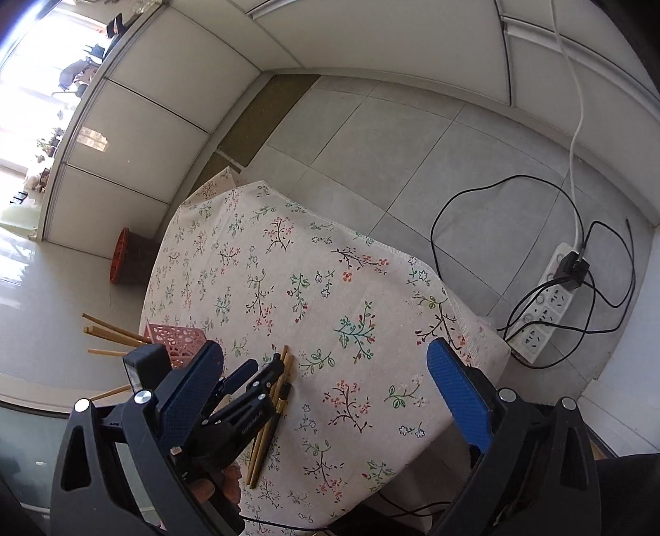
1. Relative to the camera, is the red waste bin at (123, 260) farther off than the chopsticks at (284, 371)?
Yes.
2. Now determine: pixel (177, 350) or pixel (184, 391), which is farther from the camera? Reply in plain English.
Measured from the camera, the farther of pixel (177, 350) and pixel (184, 391) is pixel (177, 350).
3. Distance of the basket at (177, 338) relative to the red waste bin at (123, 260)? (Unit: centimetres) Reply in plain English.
Straight-line distance, the red waste bin at (123, 260) to the basket at (177, 338): 79.1cm.
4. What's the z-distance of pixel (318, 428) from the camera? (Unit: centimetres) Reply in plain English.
Pixel (318, 428) lies at roughly 23.2cm from the camera.
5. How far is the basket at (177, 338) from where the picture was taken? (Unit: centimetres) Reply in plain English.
In camera coordinates, the basket at (177, 338) has a depth of 32.3cm.
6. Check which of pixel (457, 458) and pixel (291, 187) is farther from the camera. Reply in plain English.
Of pixel (457, 458) and pixel (291, 187), the one sitting further away is pixel (291, 187).
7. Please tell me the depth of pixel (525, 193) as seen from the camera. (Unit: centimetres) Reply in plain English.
From the lens, pixel (525, 193) is about 36.5cm away.
